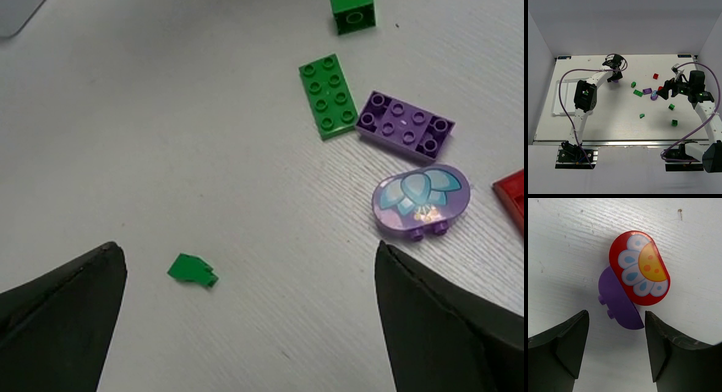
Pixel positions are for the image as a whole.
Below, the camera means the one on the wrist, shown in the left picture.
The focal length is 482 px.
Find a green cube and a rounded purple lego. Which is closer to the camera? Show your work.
Green cube: pixel (351, 7), depth ~ 36.1 cm
Rounded purple lego: pixel (422, 200), depth ~ 31.4 cm
Comparison: 31.4 < 36.1
Answer: rounded purple lego
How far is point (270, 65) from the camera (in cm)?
40.2
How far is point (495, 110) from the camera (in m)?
0.346
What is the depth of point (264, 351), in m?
0.347
